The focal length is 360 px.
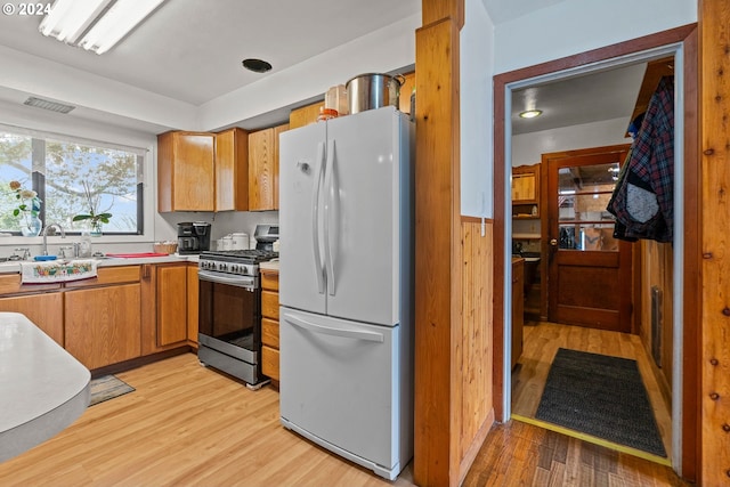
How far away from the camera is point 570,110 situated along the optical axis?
3779 millimetres

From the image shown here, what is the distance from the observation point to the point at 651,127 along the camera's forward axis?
1.96 m

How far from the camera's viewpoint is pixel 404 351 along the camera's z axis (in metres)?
1.65

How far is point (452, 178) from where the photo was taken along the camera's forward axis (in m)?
1.48

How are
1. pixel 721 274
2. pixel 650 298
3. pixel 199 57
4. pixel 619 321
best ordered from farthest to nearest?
pixel 619 321, pixel 650 298, pixel 199 57, pixel 721 274

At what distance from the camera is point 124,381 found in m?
2.66

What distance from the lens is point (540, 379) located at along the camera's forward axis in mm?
2707

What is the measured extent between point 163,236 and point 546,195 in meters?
4.50

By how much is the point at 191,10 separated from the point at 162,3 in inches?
5.7

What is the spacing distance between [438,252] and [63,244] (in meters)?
3.28

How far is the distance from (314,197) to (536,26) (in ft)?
5.10

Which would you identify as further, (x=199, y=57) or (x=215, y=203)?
(x=215, y=203)

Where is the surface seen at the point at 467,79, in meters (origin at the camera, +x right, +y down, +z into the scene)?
(0.49, -0.78, 1.69)

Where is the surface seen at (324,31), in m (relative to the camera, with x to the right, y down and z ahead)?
(-0.26, -1.39, 2.32)

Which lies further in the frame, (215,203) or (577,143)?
(577,143)

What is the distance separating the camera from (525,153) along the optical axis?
4.71m

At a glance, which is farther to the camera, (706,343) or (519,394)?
(519,394)

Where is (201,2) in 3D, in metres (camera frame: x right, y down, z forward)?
(-0.92, -1.36, 2.00)

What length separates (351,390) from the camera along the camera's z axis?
1.70 m

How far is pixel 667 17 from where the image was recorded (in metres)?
1.63

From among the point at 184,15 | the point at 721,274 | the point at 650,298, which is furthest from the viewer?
the point at 650,298

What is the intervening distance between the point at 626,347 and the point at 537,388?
159 centimetres

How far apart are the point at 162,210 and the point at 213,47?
1.83 meters
